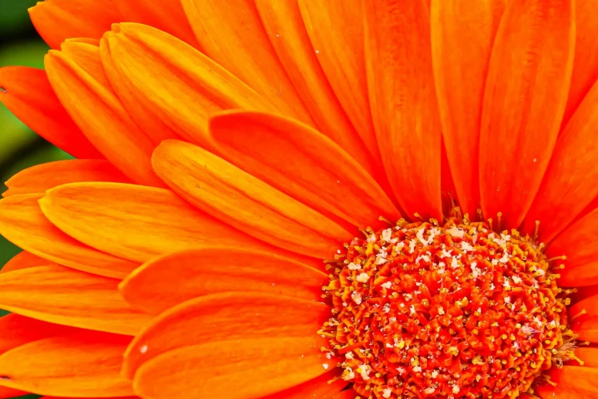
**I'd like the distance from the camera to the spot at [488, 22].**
roughly 19.2 centimeters

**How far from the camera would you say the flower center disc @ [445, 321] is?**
roughly 20.6 centimeters

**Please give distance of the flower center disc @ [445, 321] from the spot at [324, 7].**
roughly 3.5 centimeters

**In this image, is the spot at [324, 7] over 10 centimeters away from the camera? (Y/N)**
Y

